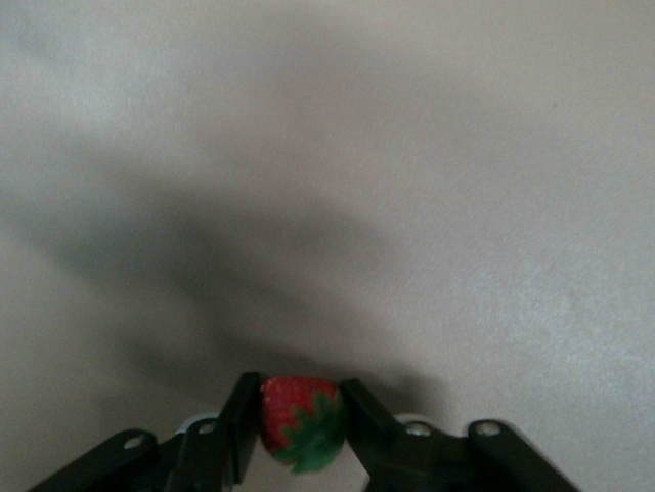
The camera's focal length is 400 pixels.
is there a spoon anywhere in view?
no, there's no spoon.

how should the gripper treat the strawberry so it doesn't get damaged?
hold it with a light, steady grip, since a strawberry can bruise or squash easily.

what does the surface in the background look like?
it's a plain, pale greyish-beige surface with soft shadows on it.

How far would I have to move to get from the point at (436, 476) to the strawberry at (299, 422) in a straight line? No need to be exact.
45 mm

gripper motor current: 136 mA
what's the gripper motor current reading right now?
the gripper motor current is 136 mA.

